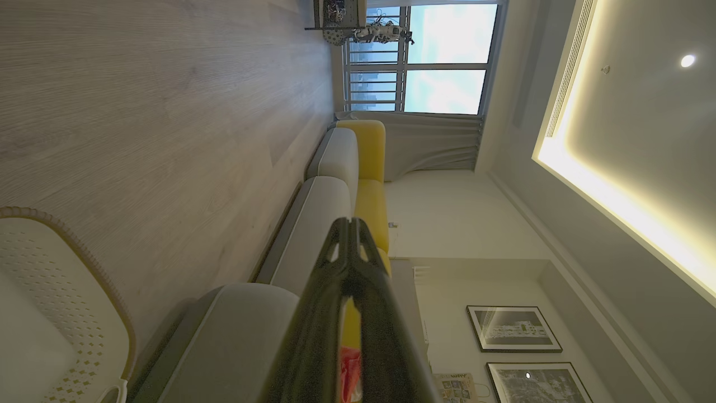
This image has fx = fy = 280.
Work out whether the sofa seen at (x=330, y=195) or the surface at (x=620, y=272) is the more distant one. the surface at (x=620, y=272)
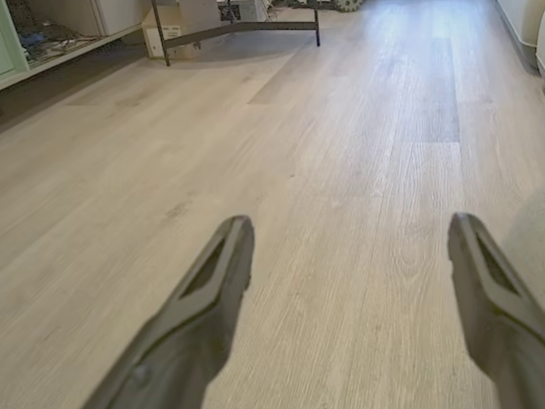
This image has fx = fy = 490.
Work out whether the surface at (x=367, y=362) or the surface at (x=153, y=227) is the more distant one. the surface at (x=153, y=227)
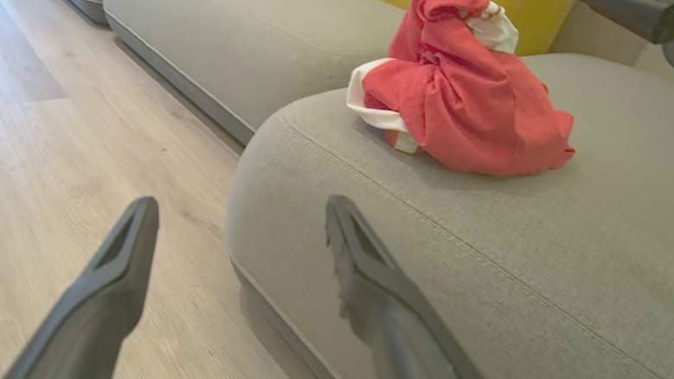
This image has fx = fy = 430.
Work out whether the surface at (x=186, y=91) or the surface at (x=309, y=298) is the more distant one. the surface at (x=186, y=91)
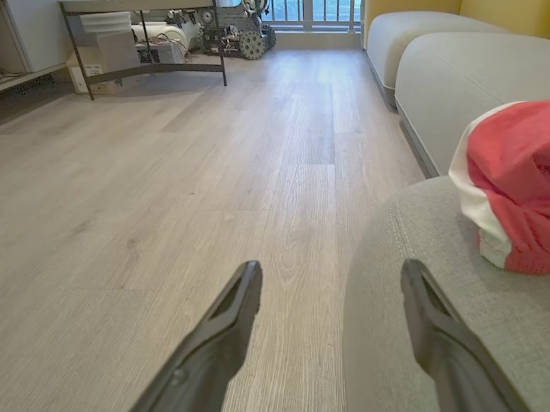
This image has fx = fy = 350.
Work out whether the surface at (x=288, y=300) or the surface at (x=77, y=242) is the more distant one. the surface at (x=77, y=242)
